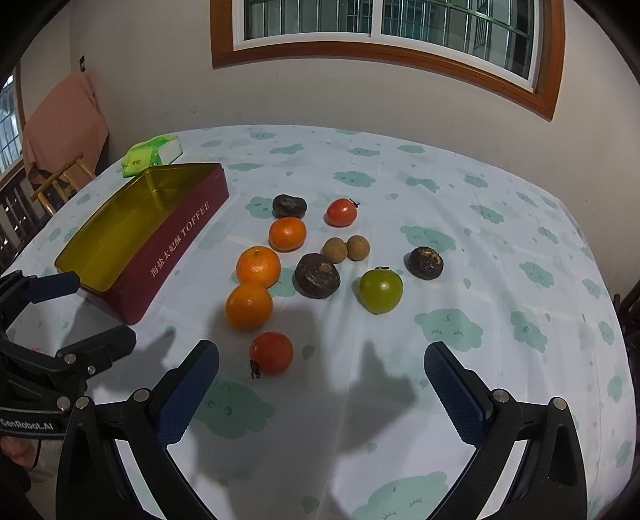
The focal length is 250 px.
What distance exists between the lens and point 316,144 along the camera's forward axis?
0.465 m

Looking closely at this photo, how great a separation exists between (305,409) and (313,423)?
1.2 centimetres

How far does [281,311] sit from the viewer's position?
0.687 feet

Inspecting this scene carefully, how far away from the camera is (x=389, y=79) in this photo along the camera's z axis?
27.78 inches

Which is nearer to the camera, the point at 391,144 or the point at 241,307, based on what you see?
the point at 241,307

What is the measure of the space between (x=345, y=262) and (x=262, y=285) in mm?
92

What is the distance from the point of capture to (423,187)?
1.179ft

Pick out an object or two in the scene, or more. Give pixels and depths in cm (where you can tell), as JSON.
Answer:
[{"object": "tablecloth", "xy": [440, 167], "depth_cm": 42.1}, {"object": "pink cloth", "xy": [60, 119]}]

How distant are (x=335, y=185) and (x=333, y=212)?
99 mm

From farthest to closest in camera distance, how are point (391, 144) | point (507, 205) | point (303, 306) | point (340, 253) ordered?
point (391, 144), point (507, 205), point (340, 253), point (303, 306)

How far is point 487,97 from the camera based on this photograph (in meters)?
0.597

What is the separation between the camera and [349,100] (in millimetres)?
823

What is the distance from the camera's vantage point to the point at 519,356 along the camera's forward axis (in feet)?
0.562

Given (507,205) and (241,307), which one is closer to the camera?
(241,307)

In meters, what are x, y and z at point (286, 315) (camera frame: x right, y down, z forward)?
(-0.029, 0.037, 0.207)

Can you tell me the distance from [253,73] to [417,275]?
1.162 m

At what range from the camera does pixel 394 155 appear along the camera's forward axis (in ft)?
1.457

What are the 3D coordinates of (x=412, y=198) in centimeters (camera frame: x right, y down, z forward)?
(13.5, -10.7, 33.3)
